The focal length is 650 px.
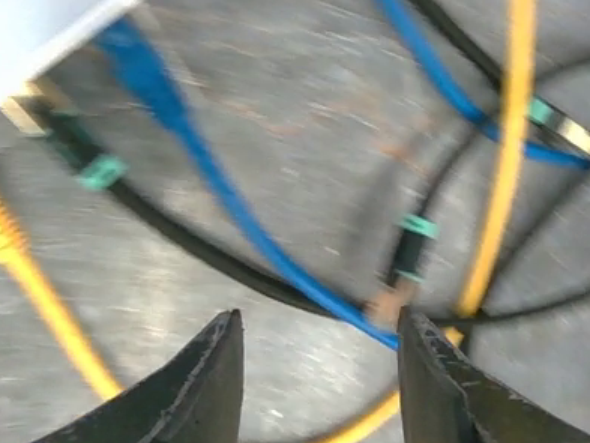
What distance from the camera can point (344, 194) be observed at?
24.5cm

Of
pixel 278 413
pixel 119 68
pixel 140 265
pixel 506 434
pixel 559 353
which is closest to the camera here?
pixel 506 434

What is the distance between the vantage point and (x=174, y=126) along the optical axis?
0.677ft

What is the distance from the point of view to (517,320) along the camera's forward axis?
29.7 centimetres

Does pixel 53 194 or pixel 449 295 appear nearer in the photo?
pixel 53 194

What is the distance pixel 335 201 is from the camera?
24.4 centimetres

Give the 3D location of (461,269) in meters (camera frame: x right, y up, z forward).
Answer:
(0.072, -0.021, 0.278)

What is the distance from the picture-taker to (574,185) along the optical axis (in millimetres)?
288

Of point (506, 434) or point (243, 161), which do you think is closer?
point (506, 434)

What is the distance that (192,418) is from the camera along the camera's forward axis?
0.284 feet

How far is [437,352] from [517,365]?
22.0cm

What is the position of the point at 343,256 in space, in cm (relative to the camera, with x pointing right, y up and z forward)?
(1.9, -1.4, 25.2)

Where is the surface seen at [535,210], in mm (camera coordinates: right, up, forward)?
(108, 5, 286)

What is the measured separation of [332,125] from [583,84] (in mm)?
121

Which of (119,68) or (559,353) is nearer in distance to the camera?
(119,68)

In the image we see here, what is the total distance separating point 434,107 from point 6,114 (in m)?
0.149

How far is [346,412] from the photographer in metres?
0.274

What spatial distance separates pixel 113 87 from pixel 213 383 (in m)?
0.129

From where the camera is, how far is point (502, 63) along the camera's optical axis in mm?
256

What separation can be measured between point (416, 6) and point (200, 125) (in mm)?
89

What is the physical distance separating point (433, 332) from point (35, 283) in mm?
126

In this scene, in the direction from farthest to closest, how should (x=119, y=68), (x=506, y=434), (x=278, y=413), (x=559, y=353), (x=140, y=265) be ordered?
(x=559, y=353)
(x=278, y=413)
(x=140, y=265)
(x=119, y=68)
(x=506, y=434)

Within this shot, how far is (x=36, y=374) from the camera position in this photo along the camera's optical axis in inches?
8.59
